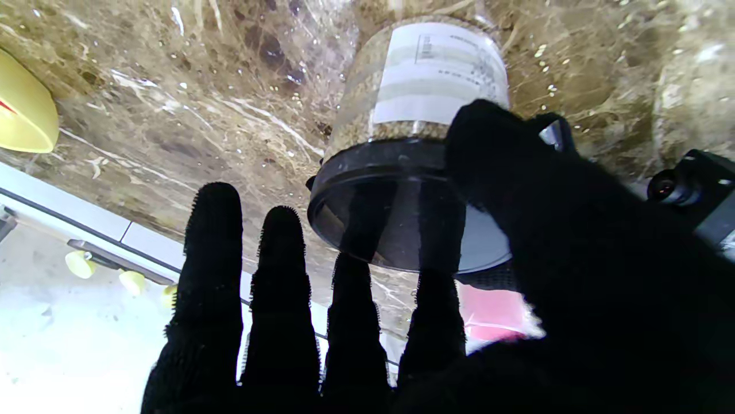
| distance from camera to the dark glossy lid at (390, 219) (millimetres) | 121 |
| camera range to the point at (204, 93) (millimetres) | 212 |
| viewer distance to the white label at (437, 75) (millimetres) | 117 |
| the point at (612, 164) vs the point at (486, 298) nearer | point at (612, 164) |
